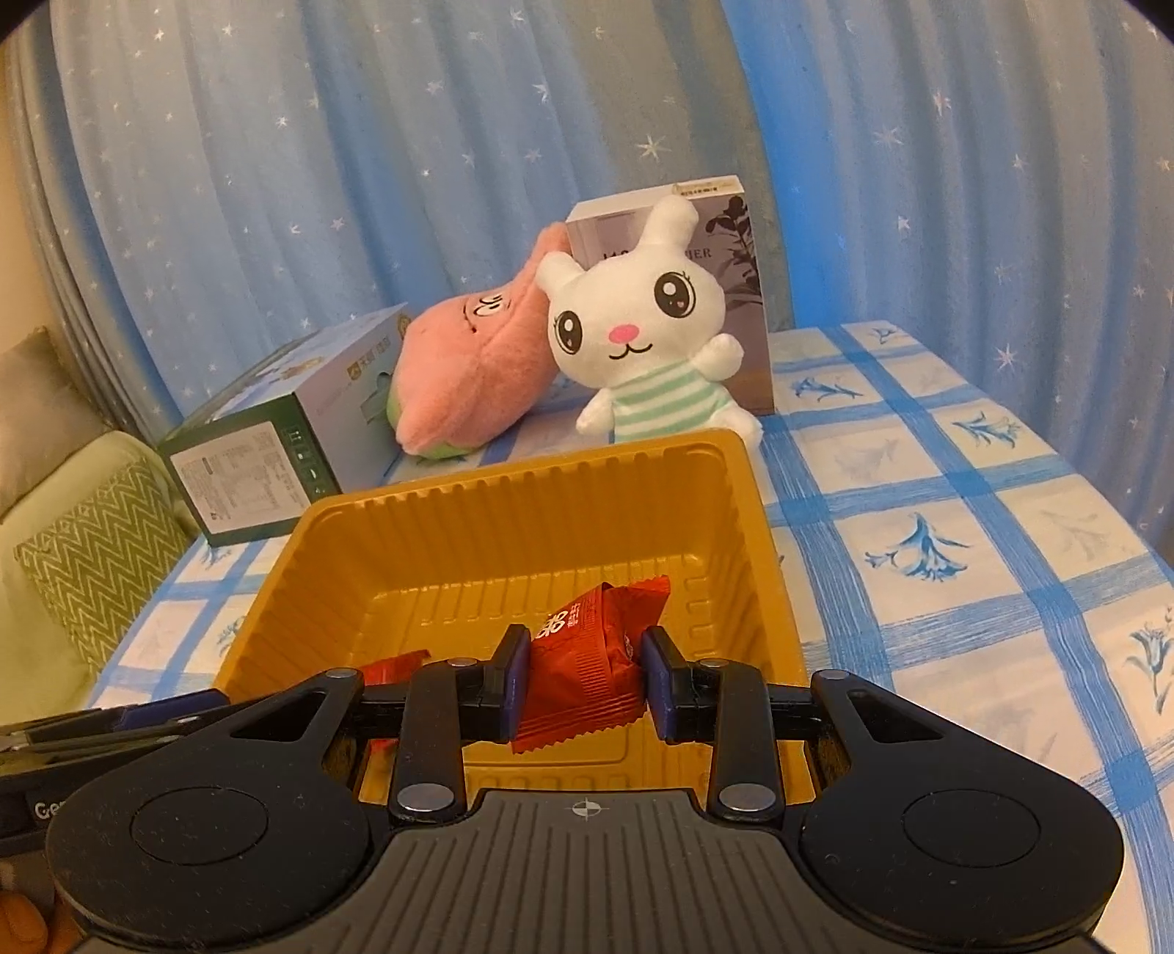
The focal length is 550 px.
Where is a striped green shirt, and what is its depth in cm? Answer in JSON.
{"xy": [670, 398], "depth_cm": 33.9}
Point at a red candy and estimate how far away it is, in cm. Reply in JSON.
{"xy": [585, 684], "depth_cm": 12.8}
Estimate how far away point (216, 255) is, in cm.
76.0
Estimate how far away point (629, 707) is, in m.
0.12
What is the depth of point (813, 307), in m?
0.58
